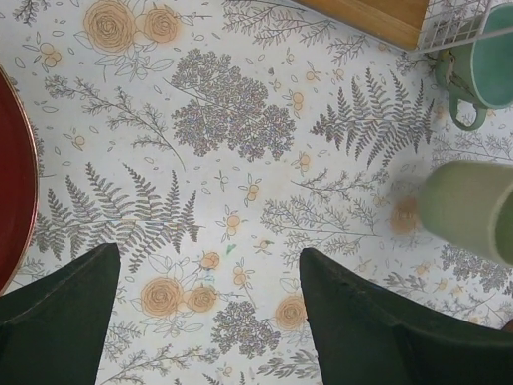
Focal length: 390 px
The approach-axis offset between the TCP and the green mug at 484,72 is 286 mm.
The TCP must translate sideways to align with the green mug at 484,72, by 286 mm right.
